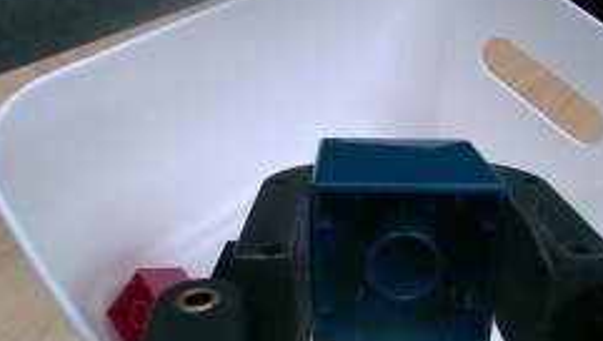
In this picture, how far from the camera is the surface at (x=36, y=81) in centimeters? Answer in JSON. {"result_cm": 17.6}
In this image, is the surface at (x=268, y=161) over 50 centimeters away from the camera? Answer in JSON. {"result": false}
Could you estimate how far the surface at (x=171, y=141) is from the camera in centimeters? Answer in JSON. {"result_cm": 24.6}
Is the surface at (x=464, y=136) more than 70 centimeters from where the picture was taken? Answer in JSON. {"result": false}
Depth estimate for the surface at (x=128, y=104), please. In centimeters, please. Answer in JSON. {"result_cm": 21.2}
